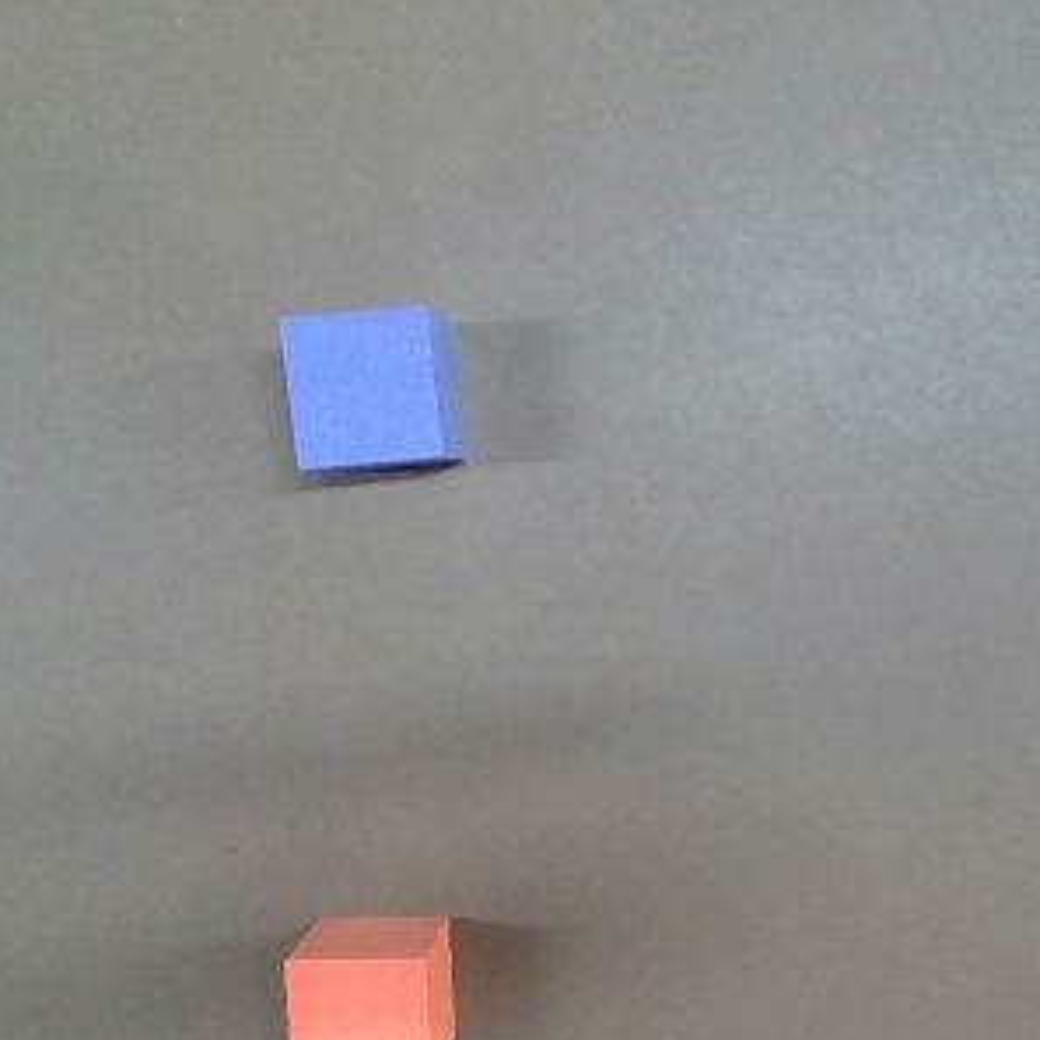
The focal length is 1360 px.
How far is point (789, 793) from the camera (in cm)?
62.1
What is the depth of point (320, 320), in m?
0.529
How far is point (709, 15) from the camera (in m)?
0.559
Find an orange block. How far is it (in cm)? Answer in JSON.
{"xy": [369, 1006], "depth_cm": 58.3}
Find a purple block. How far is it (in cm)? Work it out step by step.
Position in the image: (369, 393)
Edge pixels: (365, 308), (380, 472)
Apparent span = √((380 - 365)² + (472 - 308)²) = 165 px
Physical span ≈ 6.3 cm
Distance from the camera = focal length · physical span / apparent span = 1360 · 6.3 / 165 = 51.9 cm
